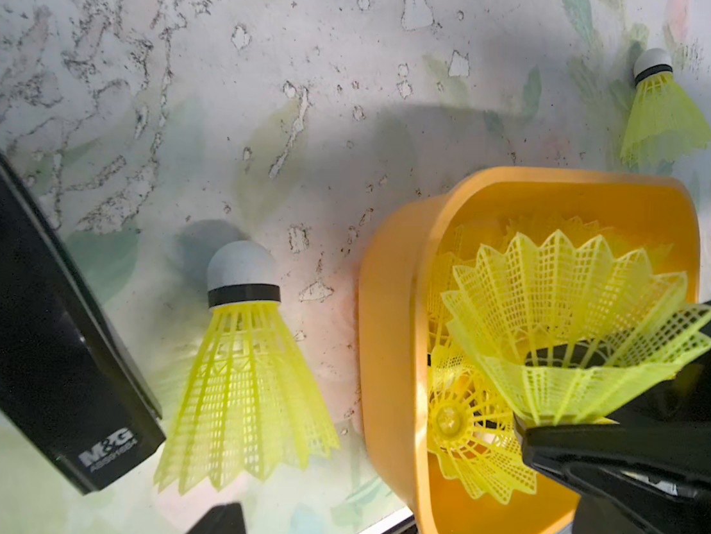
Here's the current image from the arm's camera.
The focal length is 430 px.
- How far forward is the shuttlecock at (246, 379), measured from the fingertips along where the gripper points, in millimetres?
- ~57 mm.
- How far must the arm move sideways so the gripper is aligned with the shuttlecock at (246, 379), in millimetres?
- 58 mm left.
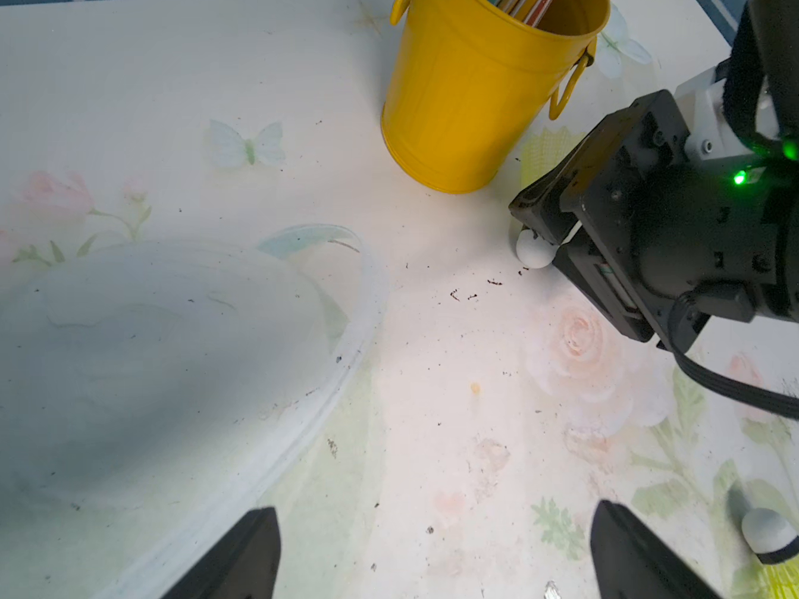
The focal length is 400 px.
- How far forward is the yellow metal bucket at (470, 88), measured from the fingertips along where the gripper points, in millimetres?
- ~160 mm.
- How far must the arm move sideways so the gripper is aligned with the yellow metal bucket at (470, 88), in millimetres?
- 18 mm right.
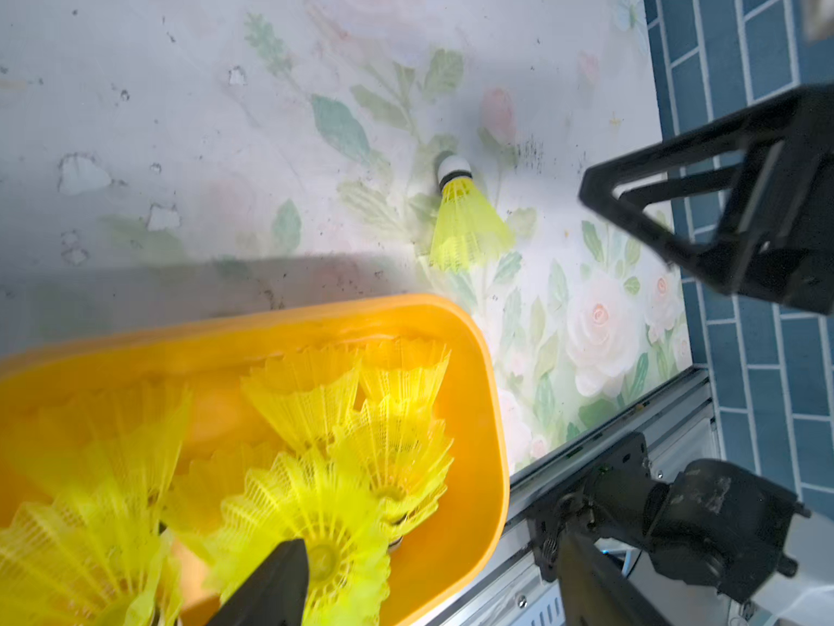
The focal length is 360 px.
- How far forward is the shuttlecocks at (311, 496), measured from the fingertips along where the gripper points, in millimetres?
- ~59 mm.
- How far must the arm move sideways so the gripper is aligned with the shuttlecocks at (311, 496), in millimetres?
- 56 mm left.
